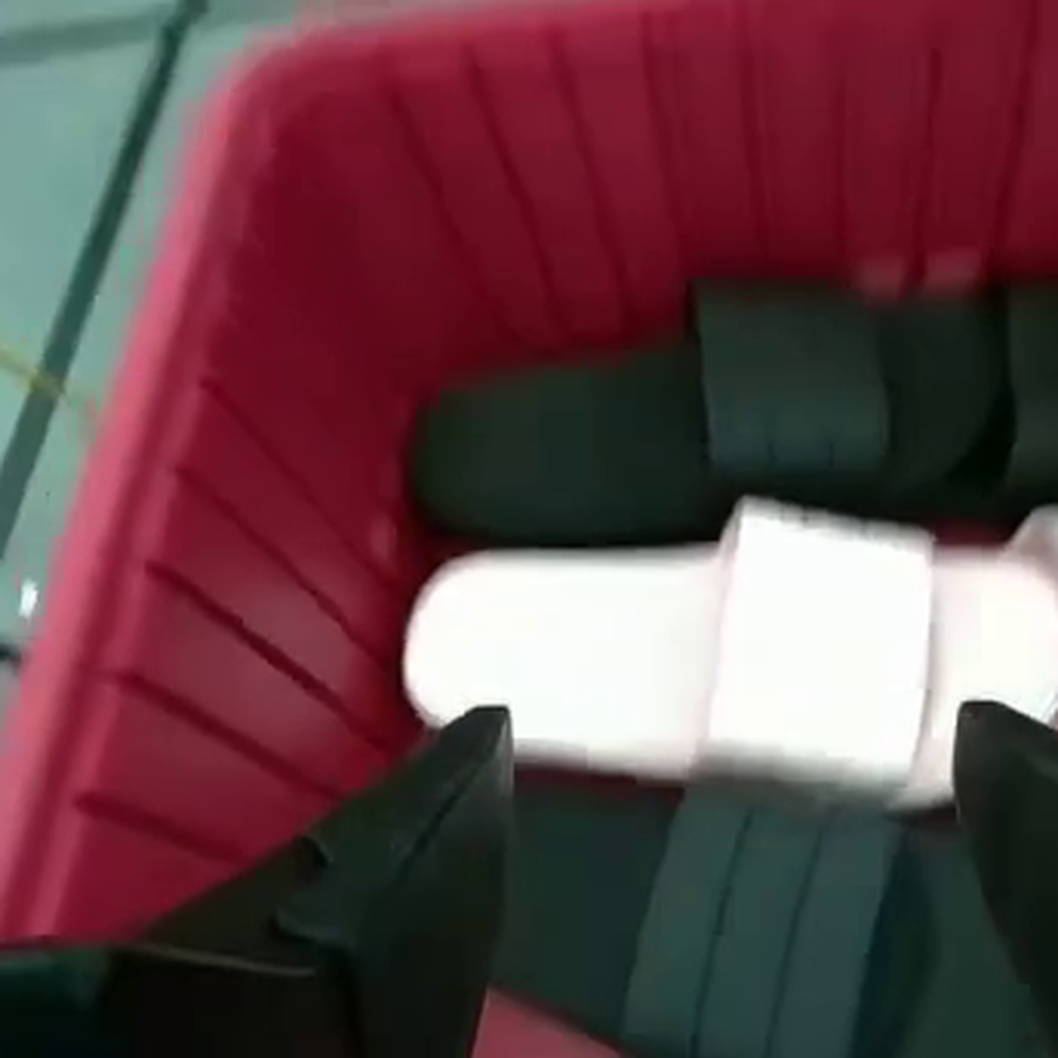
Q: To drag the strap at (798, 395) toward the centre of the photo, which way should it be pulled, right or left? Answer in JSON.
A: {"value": "left"}
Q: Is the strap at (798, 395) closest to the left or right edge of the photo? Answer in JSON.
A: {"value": "right"}
